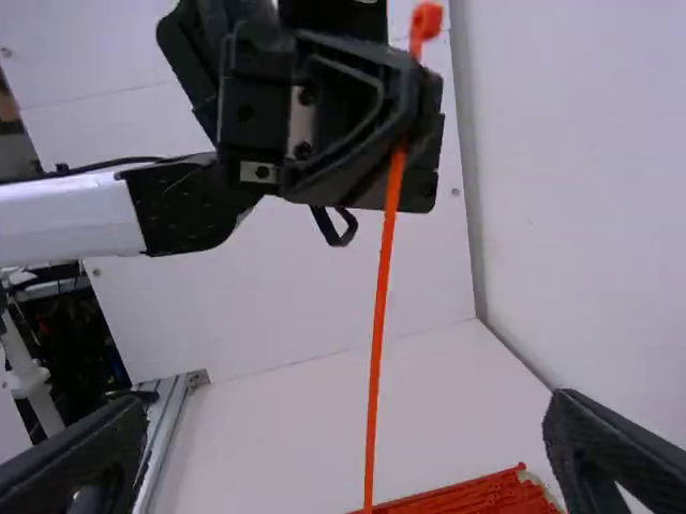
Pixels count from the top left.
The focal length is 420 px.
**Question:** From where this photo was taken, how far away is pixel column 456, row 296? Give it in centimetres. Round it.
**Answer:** 94 cm

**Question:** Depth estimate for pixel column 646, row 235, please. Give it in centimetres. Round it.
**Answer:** 48 cm

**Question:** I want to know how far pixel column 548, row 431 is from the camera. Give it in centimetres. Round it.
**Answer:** 9 cm

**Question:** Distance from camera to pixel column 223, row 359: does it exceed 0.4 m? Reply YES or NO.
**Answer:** YES

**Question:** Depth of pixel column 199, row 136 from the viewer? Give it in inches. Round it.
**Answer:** 30 in

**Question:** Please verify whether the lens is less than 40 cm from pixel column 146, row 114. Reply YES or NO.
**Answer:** NO

